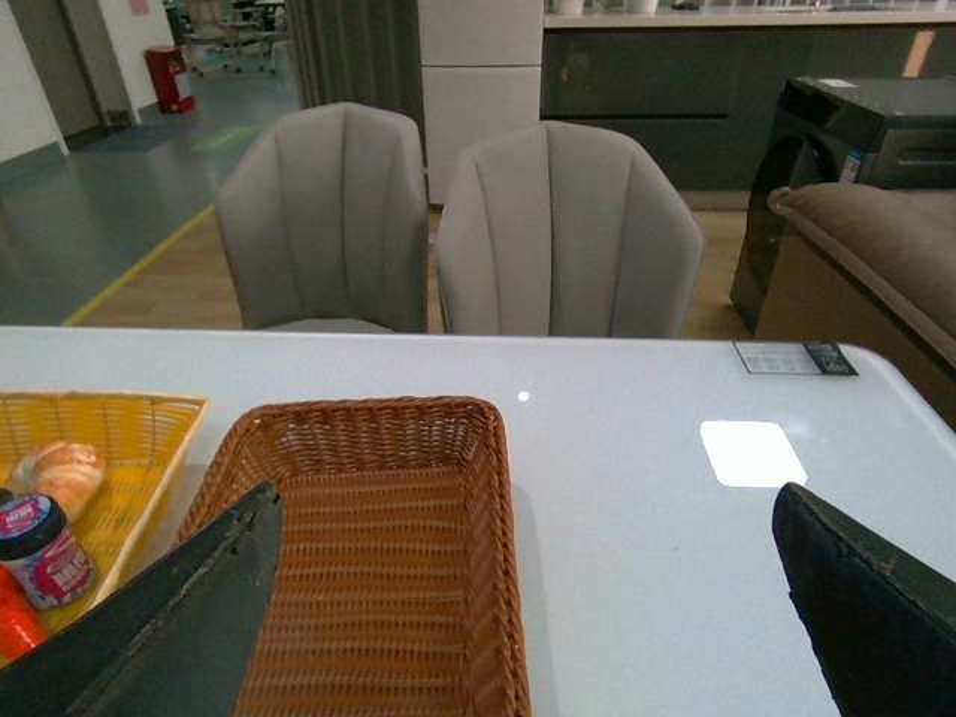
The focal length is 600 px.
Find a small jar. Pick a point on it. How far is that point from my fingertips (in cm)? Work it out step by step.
Where the fingertips would meet: pixel (525, 499), depth ~ 10.0 cm
Small jar: pixel (41, 551), depth ~ 42.8 cm
Forward = object depth - fingertip depth = 42.8 - 10.0 = 32.8 cm
Right of the fingertips ~ -32.6 cm
Down from the fingertips ~ 11.3 cm
Distance = sqrt(forward**2 + right**2 + down**2) = sqrt(32.8**2 + (-32.6)**2 + 11.3**2) = 47.6 cm
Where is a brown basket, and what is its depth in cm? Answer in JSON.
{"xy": [393, 619], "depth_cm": 44.0}
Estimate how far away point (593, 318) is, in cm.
114.3
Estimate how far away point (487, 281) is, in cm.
107.9
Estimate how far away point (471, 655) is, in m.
0.410
